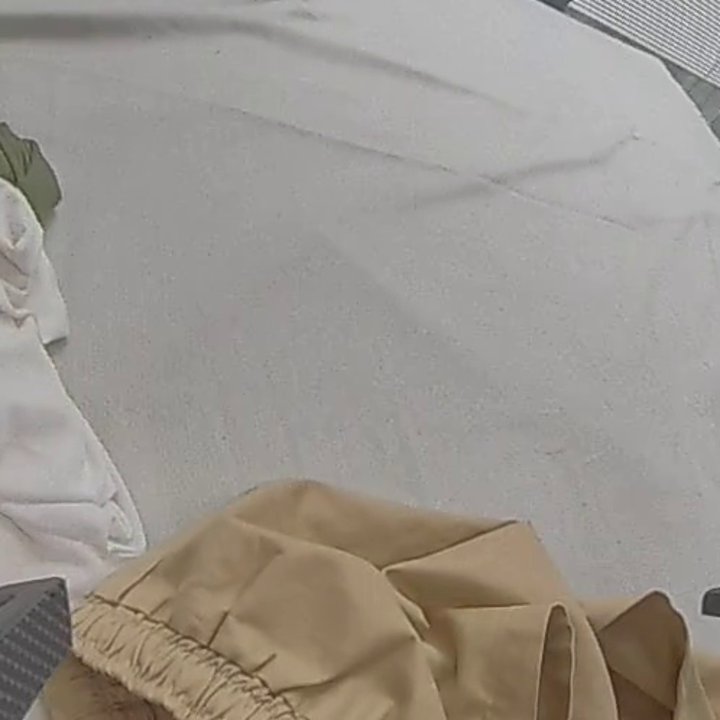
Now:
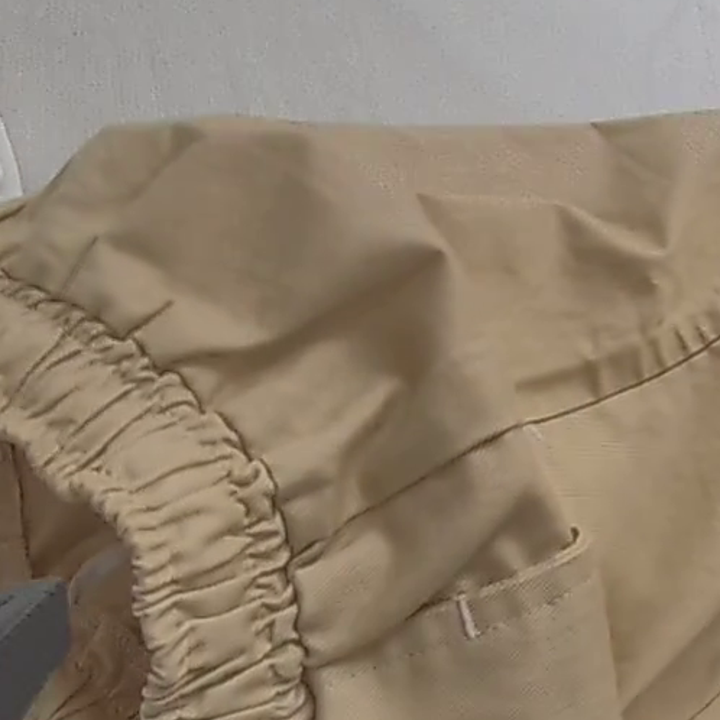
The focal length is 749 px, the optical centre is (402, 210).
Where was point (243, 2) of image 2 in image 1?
[289, 353]
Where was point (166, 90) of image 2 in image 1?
[237, 442]
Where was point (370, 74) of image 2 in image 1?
[392, 392]
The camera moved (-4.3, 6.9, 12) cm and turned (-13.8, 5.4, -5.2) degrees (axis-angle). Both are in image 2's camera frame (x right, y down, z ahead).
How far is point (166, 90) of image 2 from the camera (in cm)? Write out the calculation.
Match in image 1: (237, 442)
Lens distortion: too large to triangulate
Estimated depth ≈ 29.4 cm
